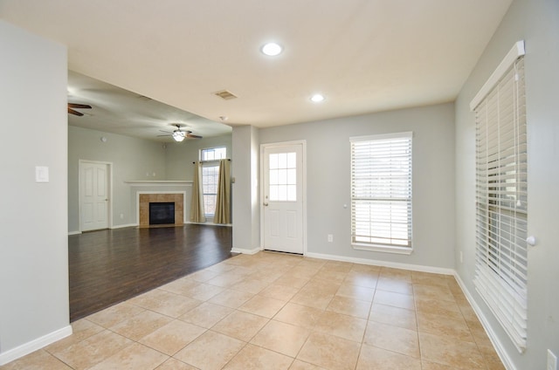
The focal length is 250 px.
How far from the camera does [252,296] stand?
2.80m

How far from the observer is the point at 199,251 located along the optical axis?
4762mm

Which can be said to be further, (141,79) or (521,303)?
(141,79)

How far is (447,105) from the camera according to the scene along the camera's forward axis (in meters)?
3.37

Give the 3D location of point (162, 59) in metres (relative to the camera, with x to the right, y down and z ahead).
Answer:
(-1.01, -1.08, 2.18)

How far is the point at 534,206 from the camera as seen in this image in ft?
4.34

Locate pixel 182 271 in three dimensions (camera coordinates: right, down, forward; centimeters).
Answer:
(-139, 125, 363)

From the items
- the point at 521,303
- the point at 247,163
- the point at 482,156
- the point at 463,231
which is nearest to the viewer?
the point at 521,303

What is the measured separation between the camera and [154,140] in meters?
8.41

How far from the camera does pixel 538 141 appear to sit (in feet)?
4.21

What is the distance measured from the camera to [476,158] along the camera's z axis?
2.36 m

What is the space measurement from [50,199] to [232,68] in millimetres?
1836

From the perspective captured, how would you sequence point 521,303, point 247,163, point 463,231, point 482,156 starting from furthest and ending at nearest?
point 247,163, point 463,231, point 482,156, point 521,303

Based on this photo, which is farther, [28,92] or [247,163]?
[247,163]

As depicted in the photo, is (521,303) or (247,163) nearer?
(521,303)

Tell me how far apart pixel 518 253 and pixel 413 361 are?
38.9 inches

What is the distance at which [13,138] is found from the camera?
1.75 m

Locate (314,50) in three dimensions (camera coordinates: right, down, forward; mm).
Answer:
(281, -1100, 2059)

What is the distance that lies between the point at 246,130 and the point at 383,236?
9.43ft

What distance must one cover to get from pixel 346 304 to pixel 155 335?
5.87 feet

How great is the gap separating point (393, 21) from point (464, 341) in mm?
2438

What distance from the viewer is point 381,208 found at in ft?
12.4

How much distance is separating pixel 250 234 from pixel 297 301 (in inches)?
80.8
